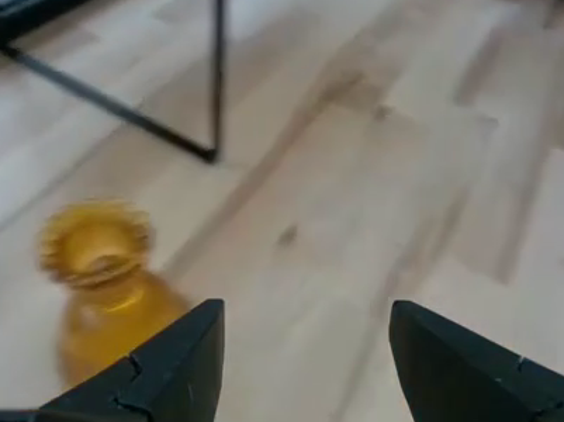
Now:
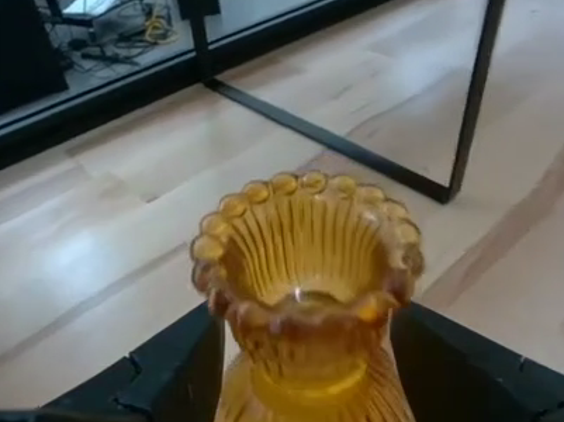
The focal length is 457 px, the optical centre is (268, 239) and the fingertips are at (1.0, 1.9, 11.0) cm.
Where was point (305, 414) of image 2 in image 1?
[120, 318]
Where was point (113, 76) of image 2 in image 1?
out of view
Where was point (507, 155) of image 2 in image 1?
[254, 122]
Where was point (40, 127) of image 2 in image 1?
out of view
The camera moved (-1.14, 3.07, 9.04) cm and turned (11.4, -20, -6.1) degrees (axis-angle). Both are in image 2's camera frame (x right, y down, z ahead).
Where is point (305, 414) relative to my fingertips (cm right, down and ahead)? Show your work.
In image 1: (120, 318)
Lens distortion: small, but there's too little parallax to triangulate reliably
Depth by eye ~ 11.4 cm
Right of the camera = (x - centre x) * depth / focal length = (305 - 268) * 11.4 / 457 = 0.9 cm
Down from the camera = (y - centre y) * depth / focal length = (414 - 239) * 11.4 / 457 = 4.4 cm
Offset = (right, down, depth) - fingertips = (0.9, 4.4, 11.4) - (1.0, 1.9, 11.0) = (-0.1, 2.5, 0.4) cm
Between the fingers? no
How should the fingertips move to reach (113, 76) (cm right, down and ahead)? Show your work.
In image 1: out of view, so can't triangulate
Depth by eye ~ 31.3 cm
Right of the camera = (x - centre x) * depth / focal length = (113 - 268) * 31.3 / 457 = -10.6 cm
Down from the camera = (y - centre y) * depth / focal length = (76 - 239) * 31.3 / 457 = -11.2 cm
Offset = (right, down, depth) - fingertips = (-10.6, -11.2, 31.3) - (1.0, 1.9, 11.0) = (-11.6, -13.1, 20.3) cm
Between the fingers? no
